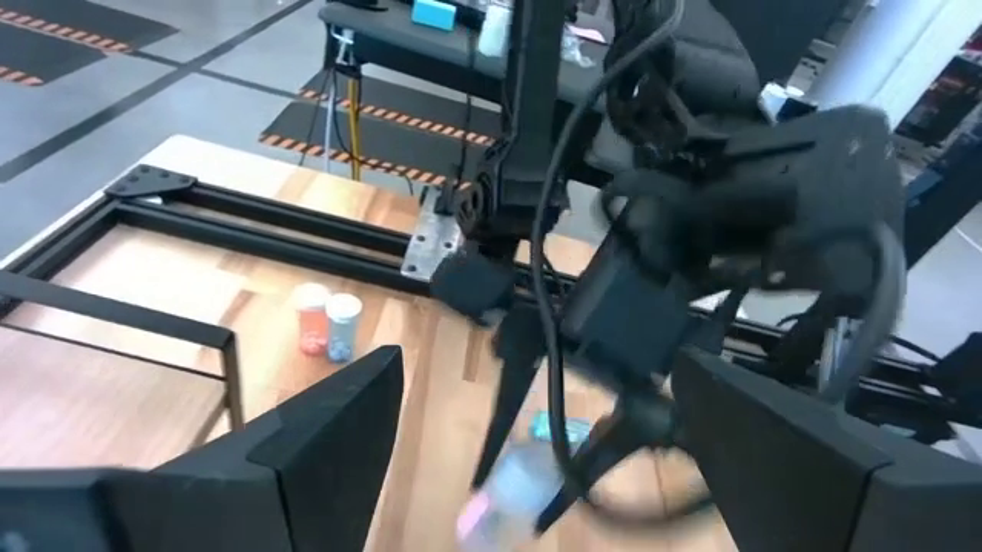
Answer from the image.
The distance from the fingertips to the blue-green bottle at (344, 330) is 32.4cm.
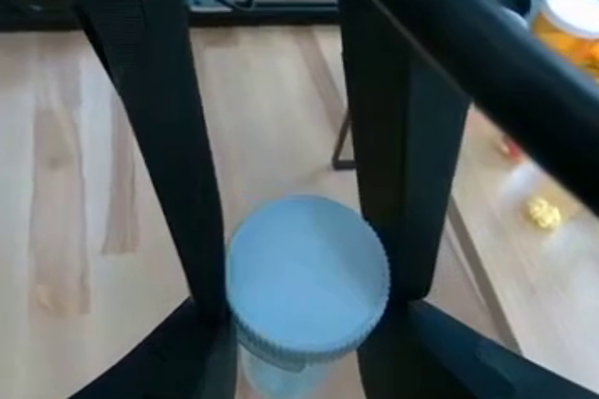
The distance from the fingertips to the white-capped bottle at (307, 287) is 2.6cm.
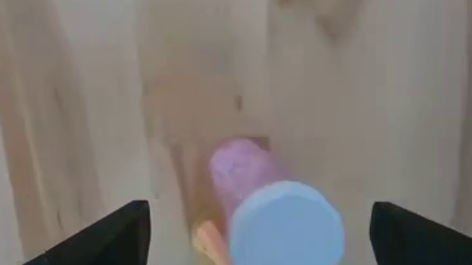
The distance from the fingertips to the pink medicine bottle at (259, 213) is 2.0cm.
